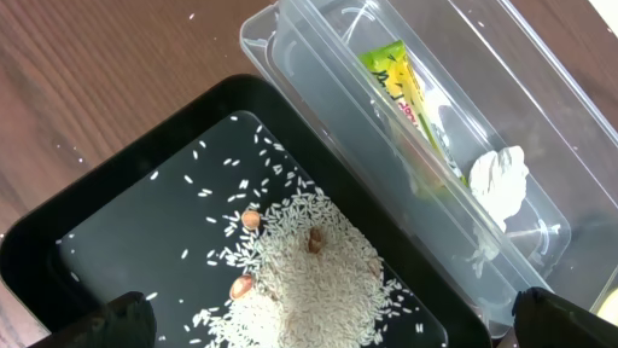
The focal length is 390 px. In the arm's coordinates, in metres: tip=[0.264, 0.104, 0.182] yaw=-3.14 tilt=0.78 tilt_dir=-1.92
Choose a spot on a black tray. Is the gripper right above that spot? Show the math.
Black tray: pixel (126, 219)
Where the gripper would land: (239, 292)
Offset right in the image: about -0.078 m
Offset up in the image: about 0.047 m
Image right, in the arm's axes = (cos(yaw), sin(yaw)) = (cos(-3.14), sin(-3.14)) = (-1.000, -0.002)
Image up, in the arm's axes = (-sin(yaw), cos(yaw)) = (0.002, -1.000)
Move = offset right * image right + offset up * image up = -0.078 * (-1.000, -0.002) + 0.047 * (0.002, -1.000) = (0.078, -0.047) m
New position = tip + move = (0.264, 0.104) + (0.078, -0.047) = (0.342, 0.057) m
Length of the move = sqrt(0.078^2 + (-0.047)^2) = 0.091 m
Lined up (within 0.02 m)? 0.091 >= 0.02, so no
